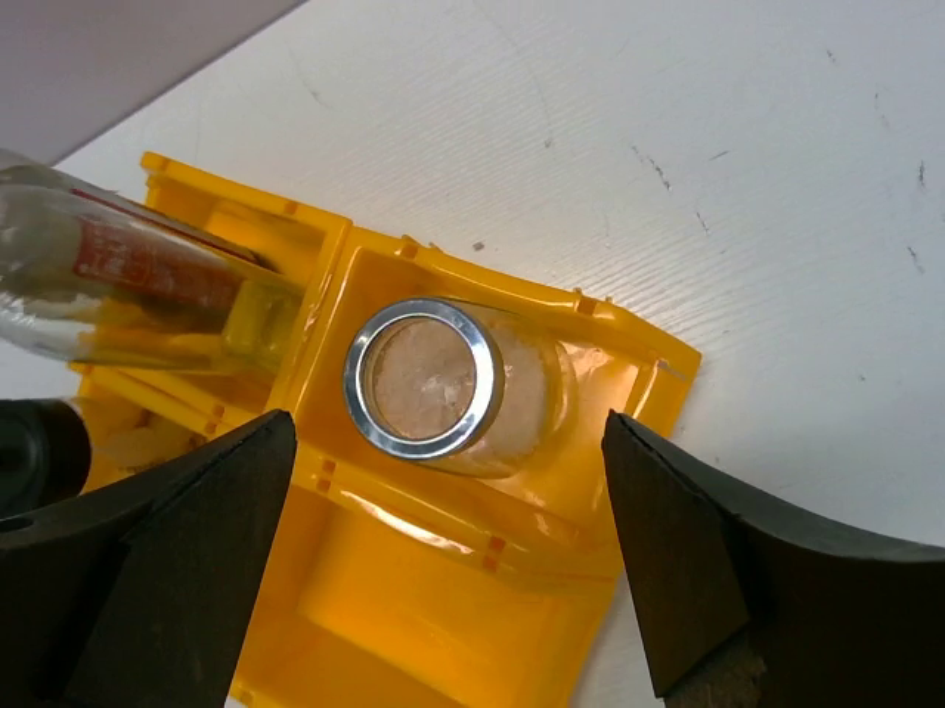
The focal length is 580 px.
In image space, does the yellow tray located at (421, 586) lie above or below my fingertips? In the frame, the yellow tray located at (421, 586) is below the fingertips.
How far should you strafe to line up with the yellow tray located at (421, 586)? It comes to 0.024 m left.
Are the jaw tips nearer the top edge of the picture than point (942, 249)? No.
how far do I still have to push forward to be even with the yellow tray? 0.030 m along the approach axis.
